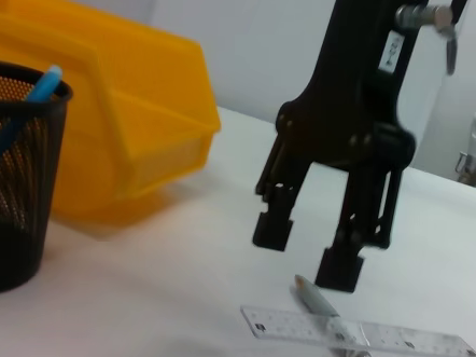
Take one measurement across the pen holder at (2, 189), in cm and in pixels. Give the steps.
Real span ~ 12.3 cm
Edges: (15, 65), (15, 287)
Span in the image = 287 - 65 = 222 px
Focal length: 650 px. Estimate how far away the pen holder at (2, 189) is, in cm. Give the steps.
Distance = focal length * real span / span in the image = 650 * 12.3 / 222 = 36.0 cm
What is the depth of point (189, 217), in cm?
50.1
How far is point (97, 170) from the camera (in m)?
0.42
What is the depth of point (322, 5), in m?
0.86
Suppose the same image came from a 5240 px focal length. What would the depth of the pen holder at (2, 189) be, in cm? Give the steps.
Distance = focal length * real span / span in the image = 5240 * 12.3 / 222 = 290.3 cm
